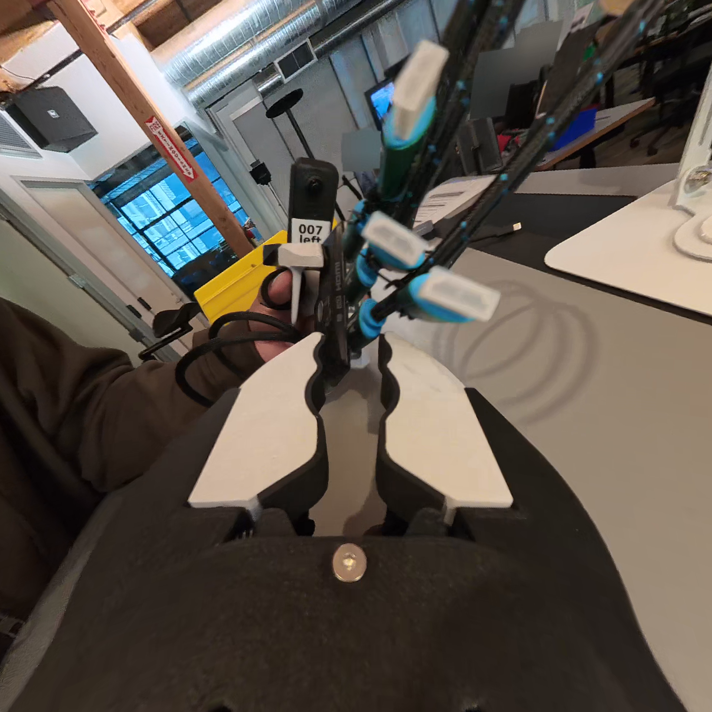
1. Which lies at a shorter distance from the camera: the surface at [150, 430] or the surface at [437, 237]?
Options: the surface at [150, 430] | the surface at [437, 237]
the surface at [150, 430]
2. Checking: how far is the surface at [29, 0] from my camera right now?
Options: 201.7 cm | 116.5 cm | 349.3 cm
201.7 cm
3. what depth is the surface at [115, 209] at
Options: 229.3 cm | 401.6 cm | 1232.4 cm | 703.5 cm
401.6 cm
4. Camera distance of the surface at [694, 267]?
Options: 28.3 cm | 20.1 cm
20.1 cm
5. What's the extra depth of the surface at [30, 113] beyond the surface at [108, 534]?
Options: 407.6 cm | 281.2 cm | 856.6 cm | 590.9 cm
281.2 cm
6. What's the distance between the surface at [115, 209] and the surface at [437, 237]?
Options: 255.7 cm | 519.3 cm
519.3 cm
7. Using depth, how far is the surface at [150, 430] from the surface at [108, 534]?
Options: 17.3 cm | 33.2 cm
33.2 cm
